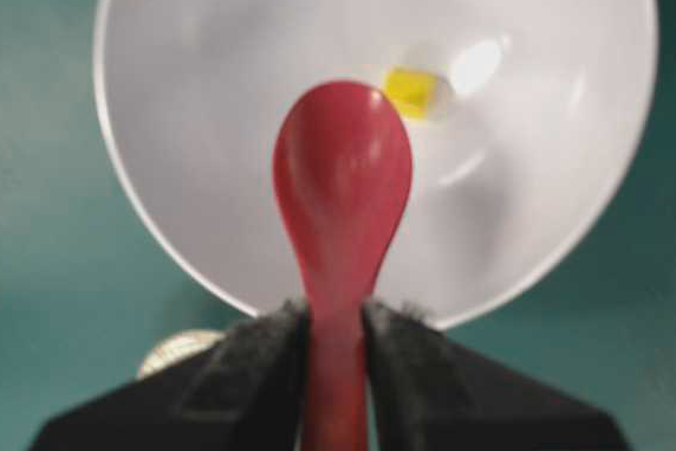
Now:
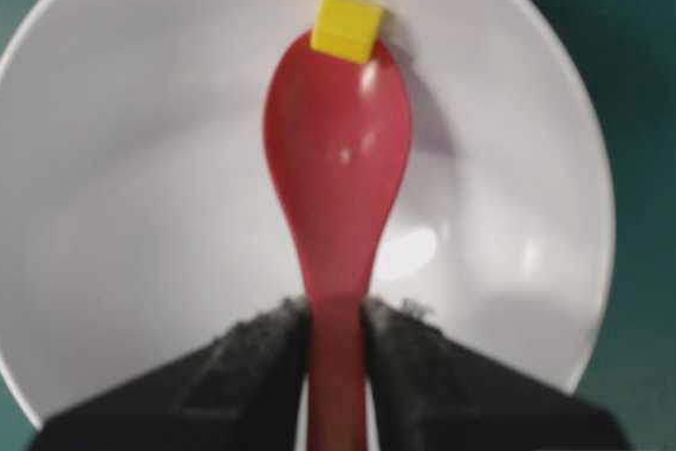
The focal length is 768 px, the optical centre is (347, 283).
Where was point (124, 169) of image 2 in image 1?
out of view
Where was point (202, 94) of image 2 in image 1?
out of view
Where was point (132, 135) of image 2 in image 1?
out of view
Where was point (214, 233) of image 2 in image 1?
[305, 26]
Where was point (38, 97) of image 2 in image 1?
out of view
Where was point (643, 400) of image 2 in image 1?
out of view
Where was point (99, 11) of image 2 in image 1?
out of view
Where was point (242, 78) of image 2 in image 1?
out of view
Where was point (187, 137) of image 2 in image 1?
out of view
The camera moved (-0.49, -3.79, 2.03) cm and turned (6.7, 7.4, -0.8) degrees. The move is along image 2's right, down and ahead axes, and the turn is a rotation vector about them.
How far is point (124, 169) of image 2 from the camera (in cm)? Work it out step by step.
Same point in image 1: out of view, so can't triangulate
Depth ≈ 21.2 cm
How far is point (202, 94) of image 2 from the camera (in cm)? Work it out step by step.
Same point in image 1: out of view, so can't triangulate
Depth ≈ 21.0 cm
